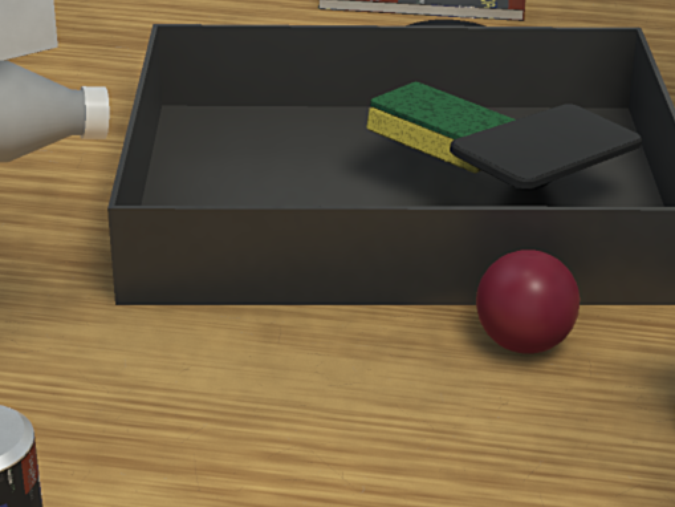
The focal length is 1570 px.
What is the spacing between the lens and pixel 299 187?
119.7cm

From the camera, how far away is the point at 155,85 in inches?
49.88

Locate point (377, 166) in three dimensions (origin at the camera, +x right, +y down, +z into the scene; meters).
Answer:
(0.031, -0.068, 1.226)

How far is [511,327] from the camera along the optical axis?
38.67 inches

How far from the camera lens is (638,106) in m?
1.273

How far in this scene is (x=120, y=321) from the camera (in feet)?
3.436

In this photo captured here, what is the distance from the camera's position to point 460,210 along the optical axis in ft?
3.368

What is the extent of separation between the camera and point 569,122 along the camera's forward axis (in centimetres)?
115.1

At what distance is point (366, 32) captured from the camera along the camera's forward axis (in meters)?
1.280

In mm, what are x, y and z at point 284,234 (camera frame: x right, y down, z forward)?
(-35, -13, 1036)
